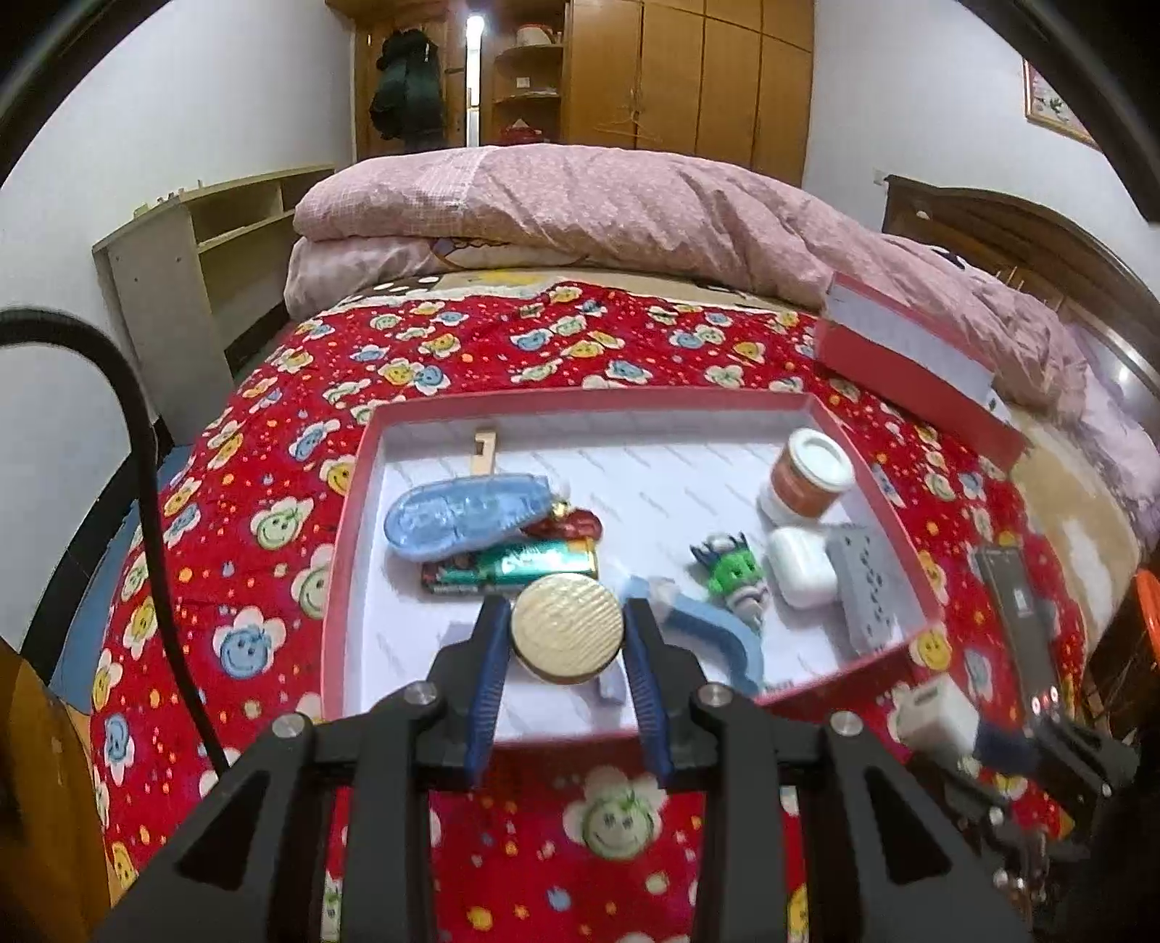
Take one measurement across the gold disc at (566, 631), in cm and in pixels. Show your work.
Real size: about 3.1 cm
Opposite edges: (566, 573), (566, 685)
Size in pixels = 685 - 573 = 112 px
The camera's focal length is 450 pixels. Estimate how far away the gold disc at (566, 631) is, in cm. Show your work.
Distance from the camera = focal length * real size / size in pixels = 450 * 3.1 / 112 = 12.5 cm
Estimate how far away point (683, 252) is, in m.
0.60
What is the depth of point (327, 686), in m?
0.13
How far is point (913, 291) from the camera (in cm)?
54.9
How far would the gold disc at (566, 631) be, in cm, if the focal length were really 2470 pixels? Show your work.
Distance from the camera = focal length * real size / size in pixels = 2470 * 3.1 / 112 = 68.4 cm
